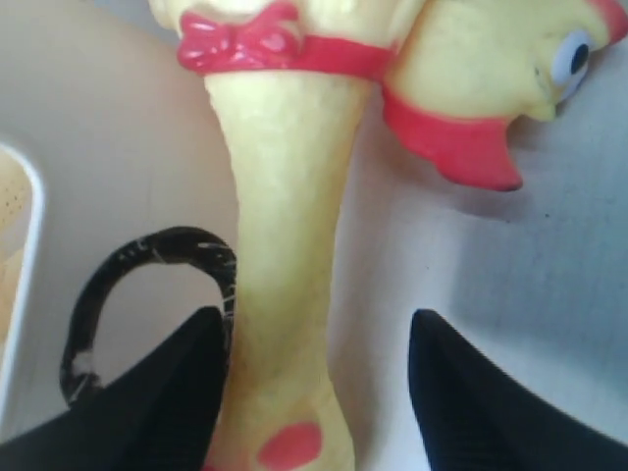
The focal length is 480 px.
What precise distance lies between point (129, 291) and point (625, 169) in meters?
0.126

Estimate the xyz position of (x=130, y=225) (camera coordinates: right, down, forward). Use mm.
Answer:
(-45, 3, 119)

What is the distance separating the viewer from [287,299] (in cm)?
11.8

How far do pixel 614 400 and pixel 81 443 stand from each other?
4.41 inches

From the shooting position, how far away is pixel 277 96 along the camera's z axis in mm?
106

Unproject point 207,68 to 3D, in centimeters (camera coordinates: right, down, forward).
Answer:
(-2.3, -3.2, 10.6)

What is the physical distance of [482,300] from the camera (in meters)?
0.135

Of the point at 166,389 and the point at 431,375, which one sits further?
the point at 431,375

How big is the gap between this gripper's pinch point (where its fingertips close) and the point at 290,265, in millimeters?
20

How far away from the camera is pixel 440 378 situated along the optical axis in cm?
9.5

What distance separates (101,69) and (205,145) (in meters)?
0.033

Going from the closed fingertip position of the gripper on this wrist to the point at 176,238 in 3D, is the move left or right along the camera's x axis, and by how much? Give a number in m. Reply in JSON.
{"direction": "left", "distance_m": 0.039}

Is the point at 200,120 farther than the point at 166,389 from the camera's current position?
Yes

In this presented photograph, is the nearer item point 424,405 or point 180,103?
point 424,405

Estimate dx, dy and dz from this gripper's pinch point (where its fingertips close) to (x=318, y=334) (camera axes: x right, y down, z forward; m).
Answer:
(0.000, -0.001, 0.005)

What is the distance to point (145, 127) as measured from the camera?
0.398 ft

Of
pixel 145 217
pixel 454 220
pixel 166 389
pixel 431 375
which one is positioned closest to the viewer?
pixel 166 389

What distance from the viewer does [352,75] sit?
0.352 feet

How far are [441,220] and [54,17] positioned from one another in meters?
0.113

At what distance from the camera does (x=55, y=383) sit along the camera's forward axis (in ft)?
0.367

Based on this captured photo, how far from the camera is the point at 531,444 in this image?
0.213 feet

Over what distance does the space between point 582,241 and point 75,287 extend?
122 millimetres

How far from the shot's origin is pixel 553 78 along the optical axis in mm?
111

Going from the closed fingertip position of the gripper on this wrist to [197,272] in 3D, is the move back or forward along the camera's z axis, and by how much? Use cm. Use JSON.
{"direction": "forward", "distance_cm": 2.0}

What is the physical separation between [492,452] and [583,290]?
0.067 m

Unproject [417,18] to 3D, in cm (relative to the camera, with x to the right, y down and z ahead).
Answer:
(2.4, -4.5, 11.3)

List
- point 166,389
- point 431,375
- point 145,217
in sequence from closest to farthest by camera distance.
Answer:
point 166,389 < point 431,375 < point 145,217
